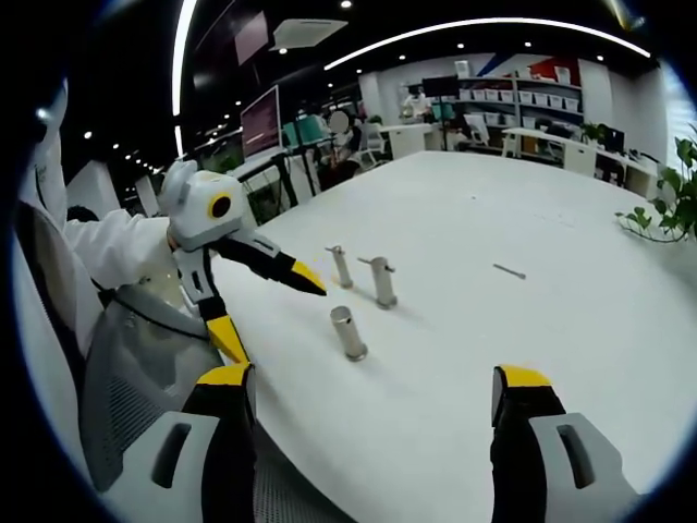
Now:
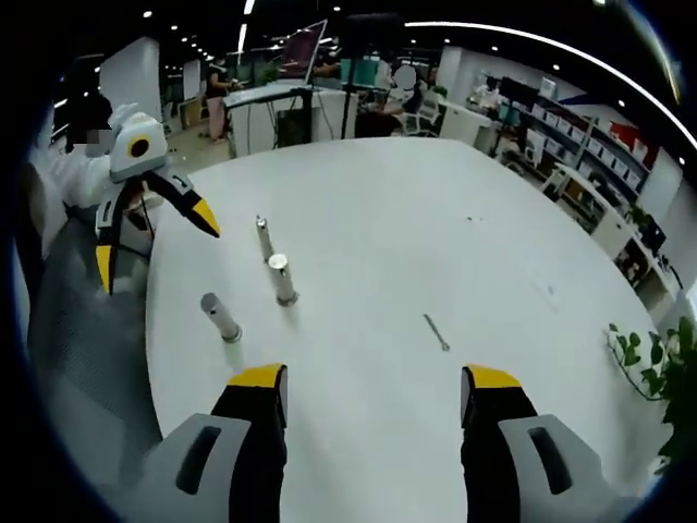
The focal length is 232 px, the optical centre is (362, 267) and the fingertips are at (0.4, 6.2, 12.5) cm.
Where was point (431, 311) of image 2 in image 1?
[496, 260]
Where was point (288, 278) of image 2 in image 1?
[389, 277]
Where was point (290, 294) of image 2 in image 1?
[391, 297]
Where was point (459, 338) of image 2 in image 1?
[526, 267]
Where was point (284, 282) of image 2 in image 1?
[385, 283]
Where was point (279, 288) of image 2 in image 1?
[378, 293]
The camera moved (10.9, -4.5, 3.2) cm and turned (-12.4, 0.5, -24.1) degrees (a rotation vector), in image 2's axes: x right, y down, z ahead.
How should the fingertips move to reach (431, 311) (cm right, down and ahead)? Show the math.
Match in image 1: (496, 260)
Lens distortion: too large to triangulate
Estimated depth ~ 27.5 cm
Right of the camera ~ 8.6 cm
Down from the camera ~ 5.4 cm
Offset = (right, down, depth) - fingertips = (8.6, 5.4, 27.5) - (0.4, 6.2, 12.5) = (8.2, -0.8, 15.0) cm
Would the fingertips close on that exact spot? no
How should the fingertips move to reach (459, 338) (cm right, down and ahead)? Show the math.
Match in image 1: (526, 267)
Lens distortion: too large to triangulate
Estimated depth ~ 25.2 cm
Right of the camera ~ 11.6 cm
Down from the camera ~ 8.5 cm
Offset = (right, down, depth) - fingertips = (11.6, 8.5, 25.2) - (0.4, 6.2, 12.5) = (11.2, 2.3, 12.7) cm
Would the fingertips close on that exact spot? no
